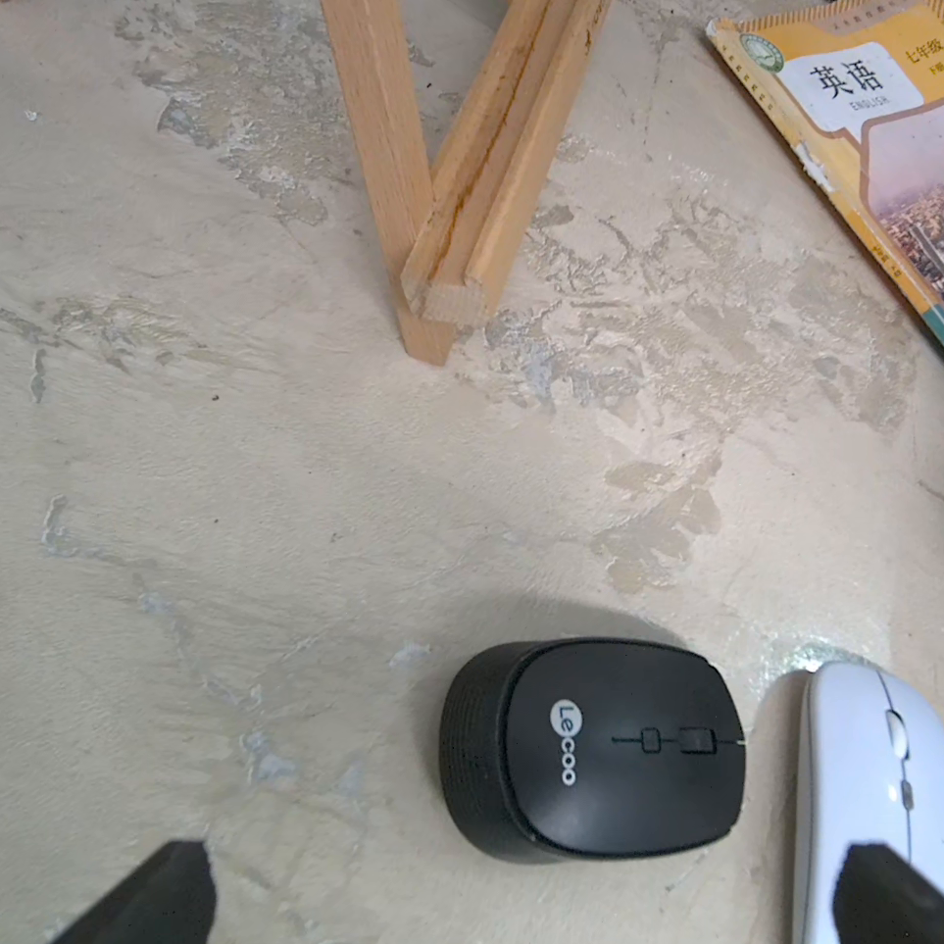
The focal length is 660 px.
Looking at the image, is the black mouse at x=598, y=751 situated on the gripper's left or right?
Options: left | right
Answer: right
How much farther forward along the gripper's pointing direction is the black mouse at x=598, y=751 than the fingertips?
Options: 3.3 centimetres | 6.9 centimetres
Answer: 6.9 centimetres
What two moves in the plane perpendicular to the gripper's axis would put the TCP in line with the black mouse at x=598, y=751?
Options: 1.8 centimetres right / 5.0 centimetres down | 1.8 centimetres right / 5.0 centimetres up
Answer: 1.8 centimetres right / 5.0 centimetres down
